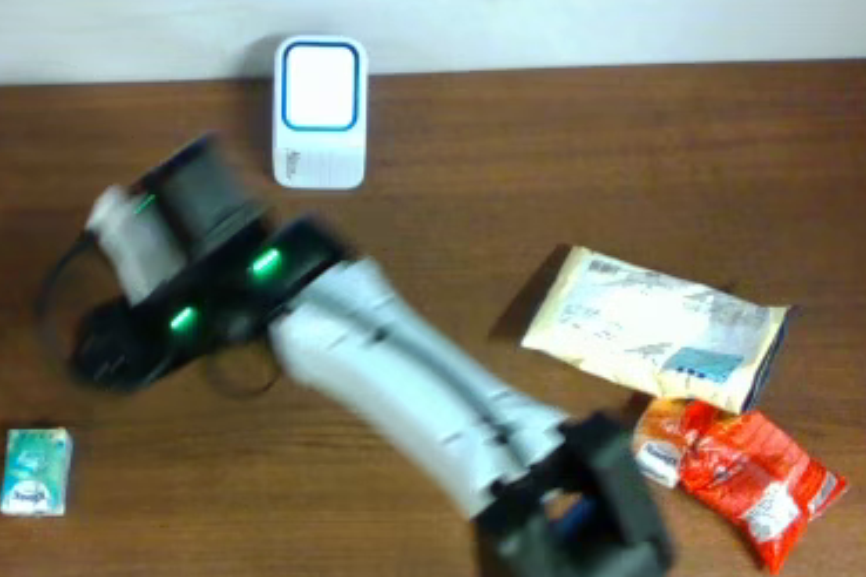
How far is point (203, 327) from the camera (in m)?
0.742
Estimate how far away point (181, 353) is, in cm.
77.6
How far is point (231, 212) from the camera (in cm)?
67.6
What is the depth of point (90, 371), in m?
0.820
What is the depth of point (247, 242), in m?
0.681
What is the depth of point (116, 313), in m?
0.752
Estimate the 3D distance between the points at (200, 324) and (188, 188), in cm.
11.0
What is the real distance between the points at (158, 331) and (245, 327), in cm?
14.4
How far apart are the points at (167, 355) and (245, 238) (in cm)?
12.7
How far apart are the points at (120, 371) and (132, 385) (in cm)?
1.3
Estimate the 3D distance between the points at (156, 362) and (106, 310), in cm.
5.2
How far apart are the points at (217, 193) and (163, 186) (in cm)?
3.8
